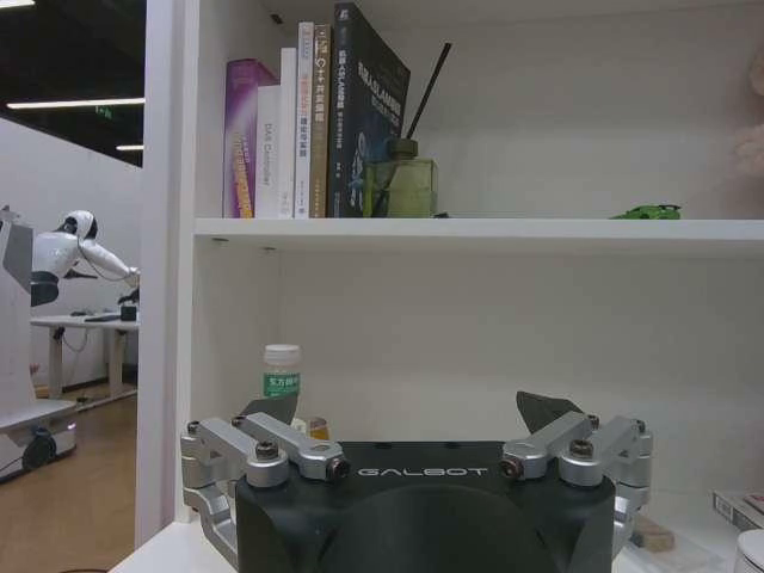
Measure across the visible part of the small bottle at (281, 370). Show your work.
True size ~ 3.9 cm
Opposite edges: (264, 370), (299, 370)
Size in the image = 299 - 264 = 35 px
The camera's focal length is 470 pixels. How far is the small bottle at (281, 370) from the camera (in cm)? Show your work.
Distance = focal length * true size / size in the image = 470 * 3.9 / 35 = 52.4 cm
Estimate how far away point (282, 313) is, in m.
0.748
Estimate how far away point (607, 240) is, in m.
0.459
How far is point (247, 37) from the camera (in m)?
0.626
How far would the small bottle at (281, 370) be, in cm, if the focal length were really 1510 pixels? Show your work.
Distance = focal length * true size / size in the image = 1510 * 3.9 / 35 = 168.3 cm
